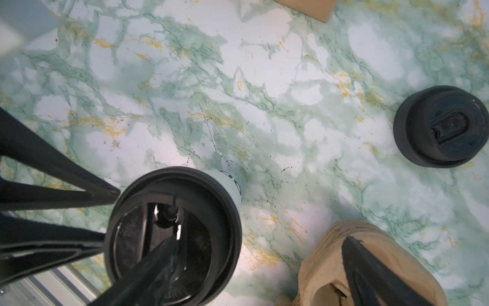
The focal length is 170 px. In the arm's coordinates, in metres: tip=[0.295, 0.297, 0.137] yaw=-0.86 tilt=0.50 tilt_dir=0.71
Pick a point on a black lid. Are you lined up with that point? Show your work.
Black lid: pixel (442, 117)
Spot straight below the gripper: (254, 195)
Offset right in the image ≈ 0.209 m
Offset up in the image ≈ 0.089 m
Image right, in the arm's axes = (cos(yaw), sin(yaw)) = (cos(-0.86), sin(-0.86)) = (0.652, -0.758)
Image up, in the arm's axes = (-sin(yaw), cos(yaw)) = (0.758, 0.652)
Move = offset right * image right + offset up * image up = 0.209 * (0.652, -0.758) + 0.089 * (0.758, 0.652) = (0.204, -0.100) m
Target = tip + move = (0.295, 0.297) + (0.204, -0.100) = (0.499, 0.197) m
Distance to move = sqrt(0.204^2 + (-0.100)^2) = 0.227 m
Lined up (within 0.02 m)? 0.227 >= 0.02, so no
